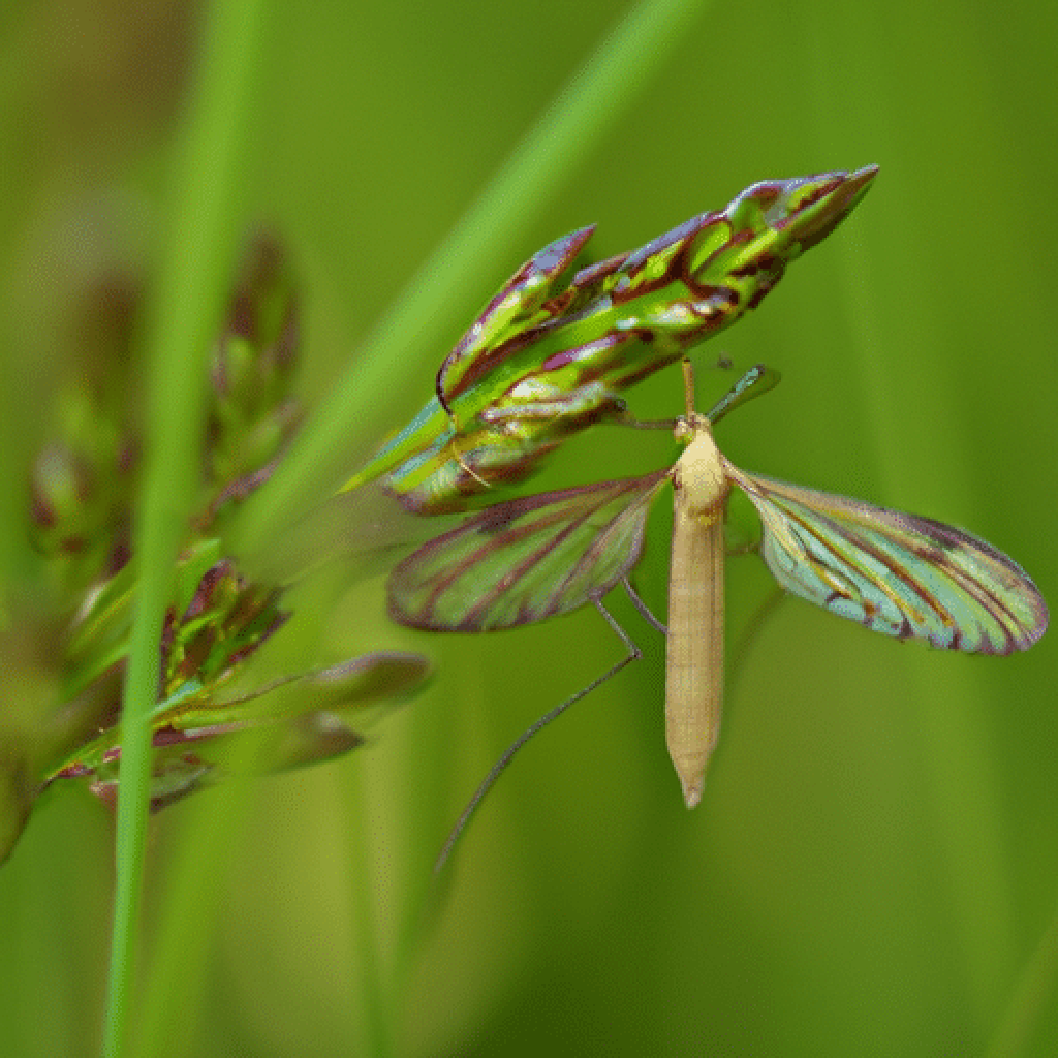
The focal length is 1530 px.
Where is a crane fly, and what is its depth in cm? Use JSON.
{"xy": [792, 546], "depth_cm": 8.4}
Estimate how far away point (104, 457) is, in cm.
7.4
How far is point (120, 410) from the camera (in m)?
0.075
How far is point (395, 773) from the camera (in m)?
0.101
